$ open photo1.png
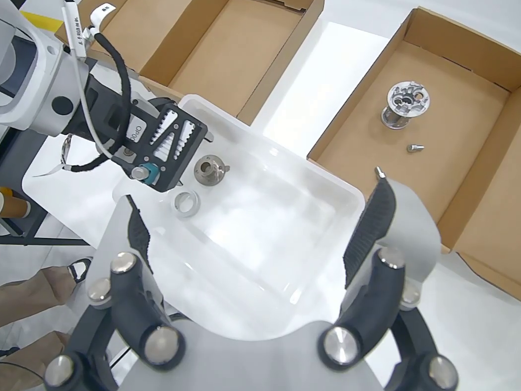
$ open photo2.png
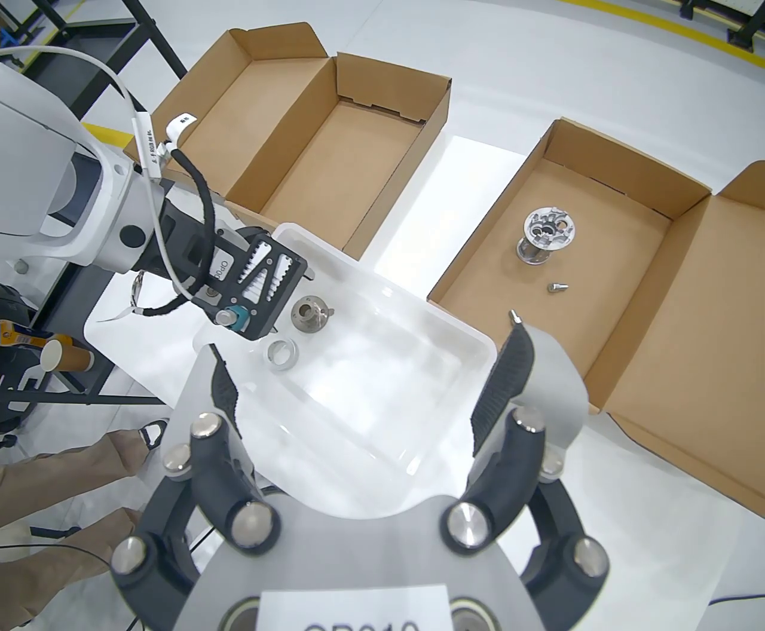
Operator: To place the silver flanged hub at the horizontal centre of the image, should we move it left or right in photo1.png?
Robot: left
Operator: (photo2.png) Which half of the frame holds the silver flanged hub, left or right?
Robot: right
